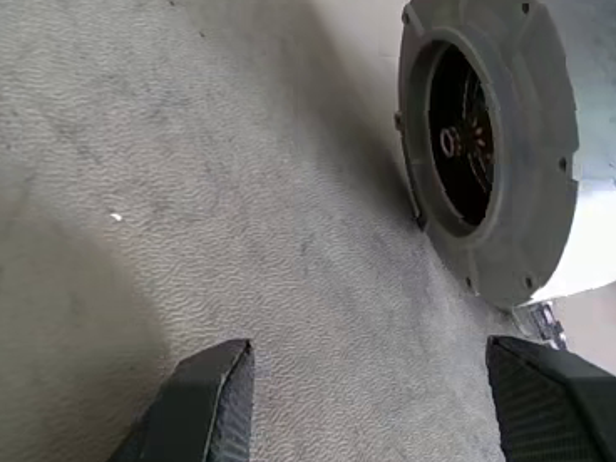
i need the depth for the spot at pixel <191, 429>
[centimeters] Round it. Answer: 8 cm
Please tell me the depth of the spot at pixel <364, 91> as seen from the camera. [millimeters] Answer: 231 mm
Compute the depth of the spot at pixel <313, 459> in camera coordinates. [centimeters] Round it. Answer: 12 cm
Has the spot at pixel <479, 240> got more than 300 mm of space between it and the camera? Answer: No
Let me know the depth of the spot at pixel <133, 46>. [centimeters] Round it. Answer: 13 cm
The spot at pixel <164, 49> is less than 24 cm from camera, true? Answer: Yes
